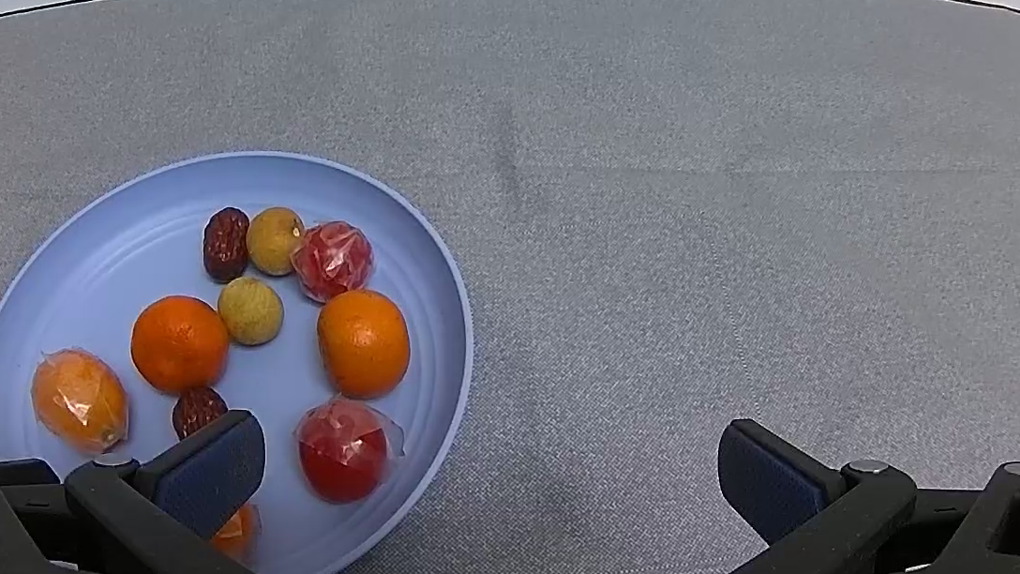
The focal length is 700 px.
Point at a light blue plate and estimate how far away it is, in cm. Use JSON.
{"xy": [130, 248], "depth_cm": 28.7}
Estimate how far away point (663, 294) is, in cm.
28.7
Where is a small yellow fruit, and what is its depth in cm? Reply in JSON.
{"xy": [250, 307], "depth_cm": 25.1}
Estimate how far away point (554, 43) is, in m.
0.396
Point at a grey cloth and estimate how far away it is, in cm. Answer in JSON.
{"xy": [943, 239], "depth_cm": 31.0}
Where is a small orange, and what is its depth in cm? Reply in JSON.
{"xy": [359, 328], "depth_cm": 23.7}
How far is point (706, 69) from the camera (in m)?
0.386
